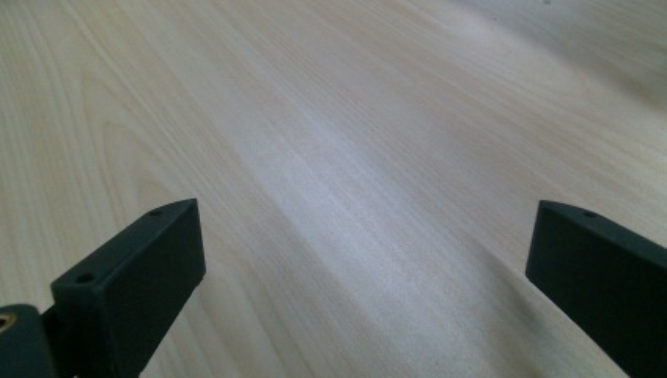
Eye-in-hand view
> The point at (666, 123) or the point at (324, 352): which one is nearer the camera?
The nearer one is the point at (324, 352).
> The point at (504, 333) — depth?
Approximately 4.7 in.
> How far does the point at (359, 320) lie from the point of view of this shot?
4.9 in or so.
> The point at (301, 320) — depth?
Approximately 4.9 in.
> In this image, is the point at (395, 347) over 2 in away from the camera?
yes
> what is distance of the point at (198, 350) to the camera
Its depth is about 4.8 in.
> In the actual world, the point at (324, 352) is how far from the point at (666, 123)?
Estimated: 7.4 in.
